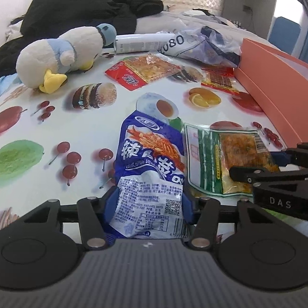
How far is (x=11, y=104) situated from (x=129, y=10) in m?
0.59

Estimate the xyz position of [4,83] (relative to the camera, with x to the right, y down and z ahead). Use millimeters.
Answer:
(-423, -196, 336)

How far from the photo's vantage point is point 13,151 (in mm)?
192

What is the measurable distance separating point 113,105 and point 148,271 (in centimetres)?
27.1

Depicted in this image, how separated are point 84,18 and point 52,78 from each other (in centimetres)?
37.1

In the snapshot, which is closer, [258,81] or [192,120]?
[192,120]

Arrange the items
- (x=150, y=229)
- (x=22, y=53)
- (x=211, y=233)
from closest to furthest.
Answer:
1. (x=211, y=233)
2. (x=150, y=229)
3. (x=22, y=53)

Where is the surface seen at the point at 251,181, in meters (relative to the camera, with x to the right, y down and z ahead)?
(0.092, 0.026, 0.149)

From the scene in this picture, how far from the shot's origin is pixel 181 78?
0.37 metres

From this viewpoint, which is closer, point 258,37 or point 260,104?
point 260,104

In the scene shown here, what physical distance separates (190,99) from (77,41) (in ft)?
0.88

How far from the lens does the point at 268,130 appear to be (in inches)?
10.76

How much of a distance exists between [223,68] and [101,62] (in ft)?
1.09

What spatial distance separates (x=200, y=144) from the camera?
212mm

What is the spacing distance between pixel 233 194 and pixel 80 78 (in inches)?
14.58

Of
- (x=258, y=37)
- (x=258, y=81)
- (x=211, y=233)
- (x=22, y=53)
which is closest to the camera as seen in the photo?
(x=211, y=233)

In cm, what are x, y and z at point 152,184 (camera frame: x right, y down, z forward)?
(-0.1, 2.5, 14.5)

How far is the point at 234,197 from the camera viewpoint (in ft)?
0.57

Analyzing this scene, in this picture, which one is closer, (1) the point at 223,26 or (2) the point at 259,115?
(2) the point at 259,115

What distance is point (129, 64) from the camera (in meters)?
0.35

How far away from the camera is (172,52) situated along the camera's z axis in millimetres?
448

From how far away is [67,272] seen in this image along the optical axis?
42 mm

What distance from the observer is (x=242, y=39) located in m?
0.62
